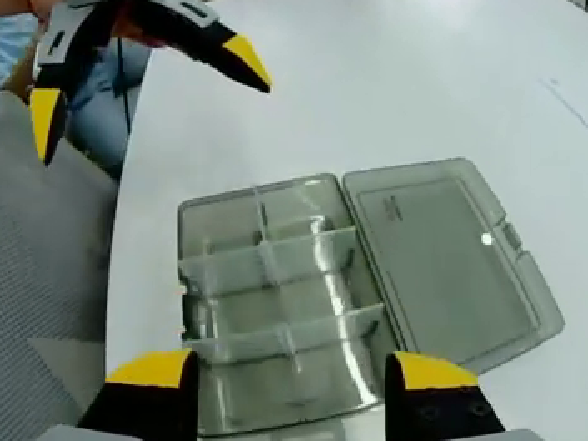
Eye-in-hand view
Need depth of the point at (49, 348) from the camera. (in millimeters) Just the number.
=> 206
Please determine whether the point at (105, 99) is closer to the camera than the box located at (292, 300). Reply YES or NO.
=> NO
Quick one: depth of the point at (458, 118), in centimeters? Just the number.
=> 34.4
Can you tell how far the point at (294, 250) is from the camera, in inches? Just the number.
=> 8.6
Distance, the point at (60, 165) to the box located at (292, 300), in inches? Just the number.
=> 9.2
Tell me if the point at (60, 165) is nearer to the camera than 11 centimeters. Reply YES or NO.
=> NO
